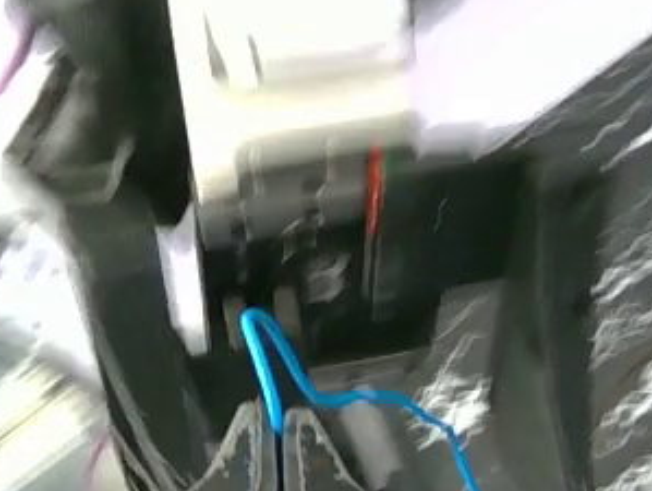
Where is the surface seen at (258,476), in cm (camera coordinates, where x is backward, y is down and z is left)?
(-10.5, 2.9, 0.9)

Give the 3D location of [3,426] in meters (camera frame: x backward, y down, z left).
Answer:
(-1.066, 0.233, 0.416)

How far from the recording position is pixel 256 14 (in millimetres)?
186

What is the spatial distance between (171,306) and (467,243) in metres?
0.087

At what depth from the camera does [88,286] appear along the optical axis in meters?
0.197

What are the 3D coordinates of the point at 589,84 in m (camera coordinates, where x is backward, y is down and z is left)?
(-0.835, -0.152, -0.250)

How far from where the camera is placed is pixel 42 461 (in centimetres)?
96.9

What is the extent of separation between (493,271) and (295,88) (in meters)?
0.089

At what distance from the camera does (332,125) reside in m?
0.205

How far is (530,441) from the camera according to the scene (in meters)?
0.248

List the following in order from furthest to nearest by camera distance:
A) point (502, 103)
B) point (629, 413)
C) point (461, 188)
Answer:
point (502, 103), point (629, 413), point (461, 188)

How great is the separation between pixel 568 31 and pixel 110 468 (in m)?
0.651

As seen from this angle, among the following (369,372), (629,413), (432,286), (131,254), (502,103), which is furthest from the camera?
(502,103)

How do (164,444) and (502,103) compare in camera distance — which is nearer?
(164,444)

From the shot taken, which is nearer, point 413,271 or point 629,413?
point 413,271

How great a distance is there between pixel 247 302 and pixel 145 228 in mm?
51

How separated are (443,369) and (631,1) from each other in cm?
42.8

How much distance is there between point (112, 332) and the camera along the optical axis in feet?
0.658

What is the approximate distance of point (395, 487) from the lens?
0.677m

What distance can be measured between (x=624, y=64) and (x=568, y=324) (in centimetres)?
65.9

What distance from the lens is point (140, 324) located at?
0.201 meters

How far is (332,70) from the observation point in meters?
0.194

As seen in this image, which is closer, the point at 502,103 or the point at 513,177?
the point at 513,177
